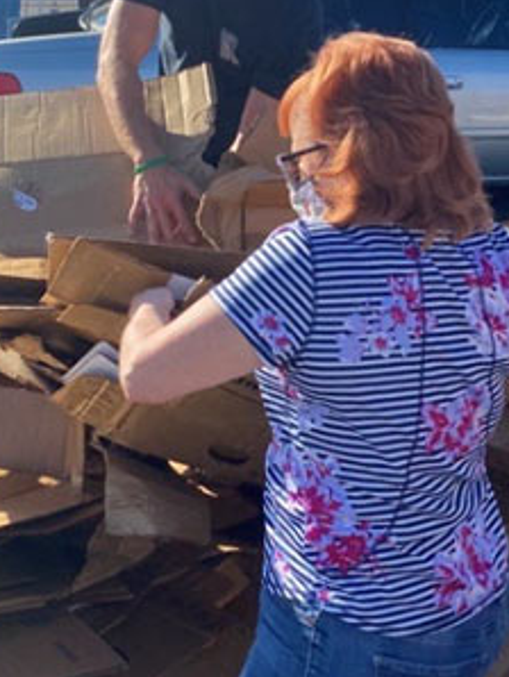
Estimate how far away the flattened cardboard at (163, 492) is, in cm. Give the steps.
Endpoints: (103, 499), (211, 500)
Real span ≈ 21.8 cm
Span in the image = √((211 − 103)² + (500 − 499)²) = 108 px
Focal length ≈ 1320 px
Distance = focal length × real span / span in the image = 1320 × 21.8 / 108 = 266.4 cm
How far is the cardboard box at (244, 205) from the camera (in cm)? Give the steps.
Endpoints: (197, 214), (294, 214)
Real span ≈ 21.5 cm
Span in the image = 294 − 197 = 97 px
Distance = focal length × real span / span in the image = 1320 × 21.5 / 97 = 292.6 cm
